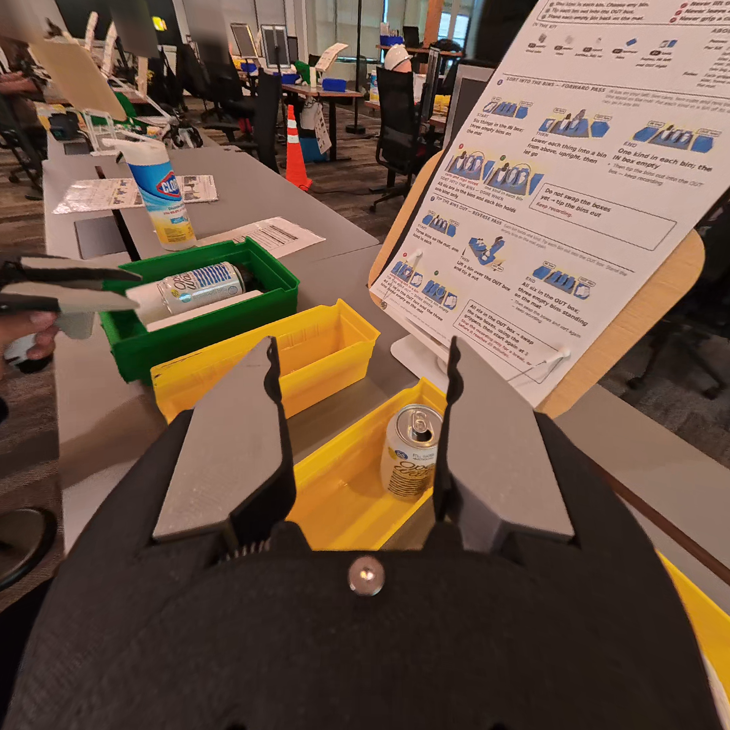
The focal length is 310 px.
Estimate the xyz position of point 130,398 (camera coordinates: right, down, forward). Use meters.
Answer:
(-0.354, 0.051, 0.462)

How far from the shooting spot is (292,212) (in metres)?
0.998

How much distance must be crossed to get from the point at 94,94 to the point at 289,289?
155.0cm

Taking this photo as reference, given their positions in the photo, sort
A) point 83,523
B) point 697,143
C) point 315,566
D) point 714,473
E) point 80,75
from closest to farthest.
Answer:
point 315,566 < point 697,143 < point 83,523 < point 714,473 < point 80,75

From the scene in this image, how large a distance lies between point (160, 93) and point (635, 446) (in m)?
5.491

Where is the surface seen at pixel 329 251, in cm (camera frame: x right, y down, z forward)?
(-9.5, -30.8, 82.8)

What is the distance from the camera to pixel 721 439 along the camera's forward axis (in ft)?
4.654

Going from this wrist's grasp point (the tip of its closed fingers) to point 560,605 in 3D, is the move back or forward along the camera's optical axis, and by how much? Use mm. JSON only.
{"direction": "back", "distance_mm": 106}

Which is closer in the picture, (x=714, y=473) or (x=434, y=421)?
(x=434, y=421)

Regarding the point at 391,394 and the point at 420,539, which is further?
the point at 391,394

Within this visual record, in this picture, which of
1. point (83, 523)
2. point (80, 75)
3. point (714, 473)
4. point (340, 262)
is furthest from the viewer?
point (80, 75)

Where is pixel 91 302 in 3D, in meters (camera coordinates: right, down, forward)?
(-0.282, -0.064, 0.315)

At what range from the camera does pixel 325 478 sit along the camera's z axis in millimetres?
345

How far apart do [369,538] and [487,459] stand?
325 mm

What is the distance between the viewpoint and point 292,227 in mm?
915

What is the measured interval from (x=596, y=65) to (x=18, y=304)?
618 millimetres

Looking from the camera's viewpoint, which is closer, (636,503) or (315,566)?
(315,566)

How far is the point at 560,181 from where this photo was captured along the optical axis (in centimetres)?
33.0

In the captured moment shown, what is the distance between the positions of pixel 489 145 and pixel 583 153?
10.8cm

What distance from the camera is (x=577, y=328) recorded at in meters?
0.319

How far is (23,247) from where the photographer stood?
220.3 centimetres

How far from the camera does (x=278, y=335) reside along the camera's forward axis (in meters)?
0.460

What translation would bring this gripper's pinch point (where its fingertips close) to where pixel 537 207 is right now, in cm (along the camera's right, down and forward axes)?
(19.3, -16.2, 19.0)

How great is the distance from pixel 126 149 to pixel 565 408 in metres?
0.892

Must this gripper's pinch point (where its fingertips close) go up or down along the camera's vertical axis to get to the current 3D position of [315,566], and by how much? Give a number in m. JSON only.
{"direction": "down", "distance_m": 0.048}

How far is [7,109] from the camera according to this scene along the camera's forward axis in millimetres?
2428

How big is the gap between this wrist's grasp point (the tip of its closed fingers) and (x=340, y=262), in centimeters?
68.5
